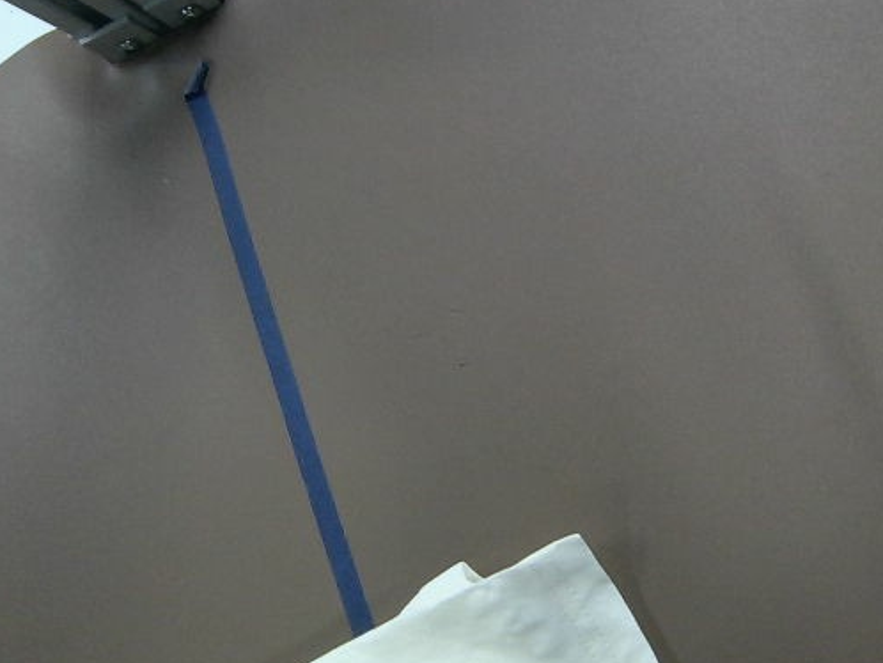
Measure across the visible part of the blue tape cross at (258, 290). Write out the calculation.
Physical size ≈ 24.7 cm
Opposite edges: (194, 74), (360, 633)
Size in the image = √((360 − 194)² + (633 − 74)²) = 583 px
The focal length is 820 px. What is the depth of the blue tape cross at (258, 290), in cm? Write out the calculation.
Depth = focal length × physical size ÷ size in the image = 820 × 24.7 ÷ 583 = 34.7 cm
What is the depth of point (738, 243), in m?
0.298
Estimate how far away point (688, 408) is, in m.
0.298
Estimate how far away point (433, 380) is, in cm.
32.4
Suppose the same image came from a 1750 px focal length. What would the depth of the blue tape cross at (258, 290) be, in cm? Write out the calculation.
Depth = focal length × physical size ÷ size in the image = 1750 × 24.7 ÷ 583 = 74.1 cm
